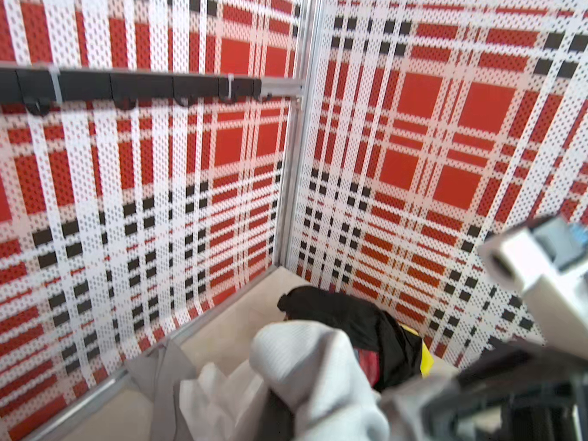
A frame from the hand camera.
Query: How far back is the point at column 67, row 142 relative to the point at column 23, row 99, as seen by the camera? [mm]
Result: 81
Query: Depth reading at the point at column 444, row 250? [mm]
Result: 616
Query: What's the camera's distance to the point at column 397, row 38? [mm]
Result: 539
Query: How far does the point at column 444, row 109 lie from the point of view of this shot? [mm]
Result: 534
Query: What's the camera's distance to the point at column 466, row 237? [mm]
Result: 584
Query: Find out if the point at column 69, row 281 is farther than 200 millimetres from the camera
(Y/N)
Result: Y.
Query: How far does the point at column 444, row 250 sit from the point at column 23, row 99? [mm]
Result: 685
